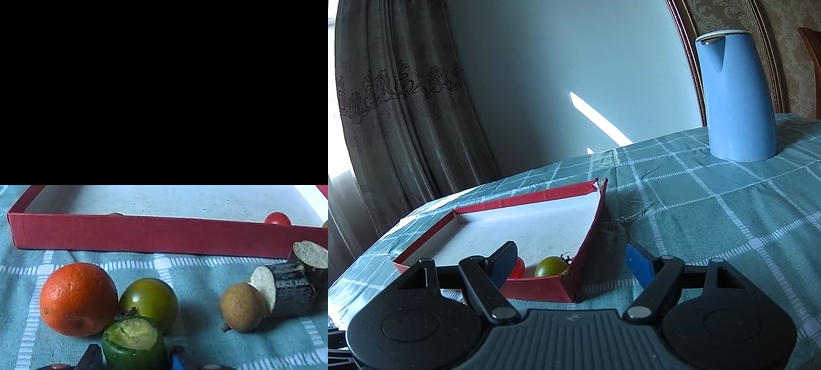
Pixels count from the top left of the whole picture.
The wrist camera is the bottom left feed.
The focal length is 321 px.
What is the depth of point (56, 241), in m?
0.253
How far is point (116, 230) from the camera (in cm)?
24.1
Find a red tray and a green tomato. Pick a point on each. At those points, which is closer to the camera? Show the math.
Red tray: at (185, 237), depth ≈ 24.1 cm
Green tomato: at (149, 302), depth ≈ 17.2 cm
Comparison: 17.2 < 24.1
Closer to the camera: green tomato
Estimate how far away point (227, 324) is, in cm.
18.7
